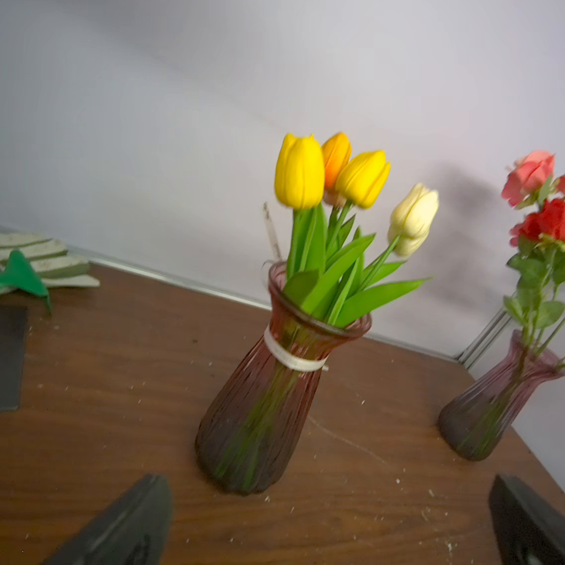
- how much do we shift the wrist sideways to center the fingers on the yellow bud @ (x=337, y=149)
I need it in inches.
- right by 0.4 in
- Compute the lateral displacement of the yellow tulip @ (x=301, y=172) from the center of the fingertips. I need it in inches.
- left by 0.6 in
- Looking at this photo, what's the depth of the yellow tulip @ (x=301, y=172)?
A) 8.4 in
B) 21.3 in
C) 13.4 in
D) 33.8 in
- A
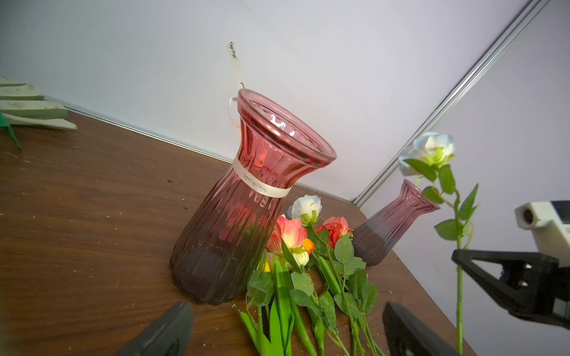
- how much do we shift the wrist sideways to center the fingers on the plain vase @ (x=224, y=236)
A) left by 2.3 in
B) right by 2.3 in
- A
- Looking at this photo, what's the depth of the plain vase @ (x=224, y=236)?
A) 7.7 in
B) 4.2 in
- A
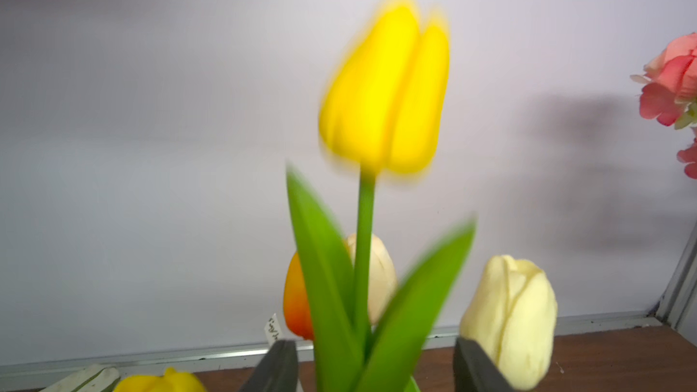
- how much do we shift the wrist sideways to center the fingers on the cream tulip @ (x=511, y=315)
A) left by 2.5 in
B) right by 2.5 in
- B
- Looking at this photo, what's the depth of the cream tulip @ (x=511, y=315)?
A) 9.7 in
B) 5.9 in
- B
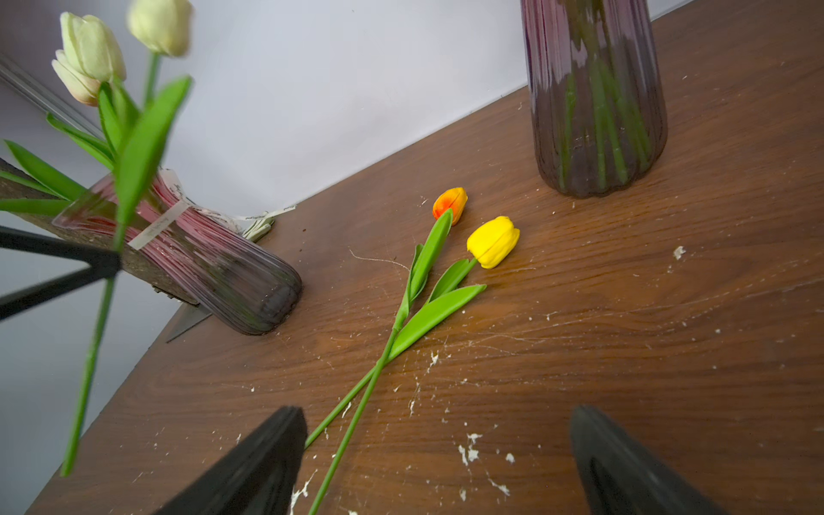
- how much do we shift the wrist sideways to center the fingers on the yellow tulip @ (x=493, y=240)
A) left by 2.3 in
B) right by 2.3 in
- B
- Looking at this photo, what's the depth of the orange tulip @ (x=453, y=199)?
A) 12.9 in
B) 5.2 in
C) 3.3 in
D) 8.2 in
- A
